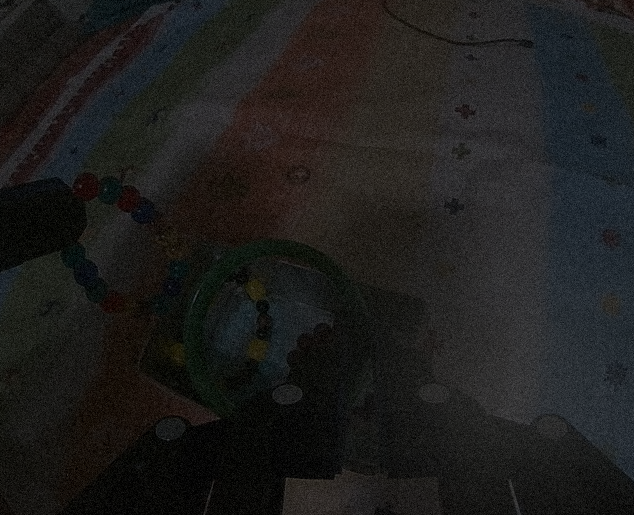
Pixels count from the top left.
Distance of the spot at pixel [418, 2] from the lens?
around 0.45 m
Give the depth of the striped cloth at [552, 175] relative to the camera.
around 0.27 m
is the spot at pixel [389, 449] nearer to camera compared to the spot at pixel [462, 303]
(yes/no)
yes
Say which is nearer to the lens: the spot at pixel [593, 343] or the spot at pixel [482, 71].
the spot at pixel [593, 343]
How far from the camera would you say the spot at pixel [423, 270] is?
around 0.26 m
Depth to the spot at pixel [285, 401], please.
around 0.08 m
